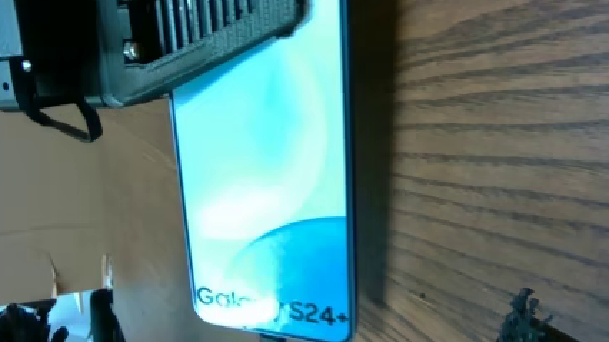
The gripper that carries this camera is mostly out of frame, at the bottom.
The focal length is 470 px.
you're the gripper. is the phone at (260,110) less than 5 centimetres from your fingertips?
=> no
